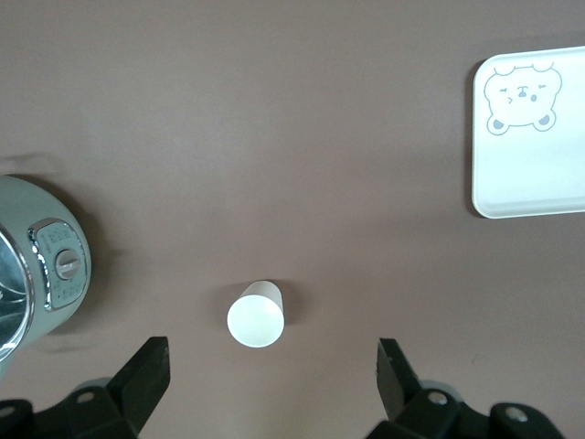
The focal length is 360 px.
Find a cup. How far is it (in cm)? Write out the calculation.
Location: (255, 315)
Edges: (252, 283), (258, 347)
Size in the image = √((258 - 252)² + (347 - 283)²) = 64 px
Physical size ≈ 9.2 cm
Distance = focal length × physical size / size in the image = 360 × 9.2 / 64 = 51.7 cm
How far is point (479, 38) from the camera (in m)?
0.471
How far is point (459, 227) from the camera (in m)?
0.523
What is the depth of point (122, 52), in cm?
49.2
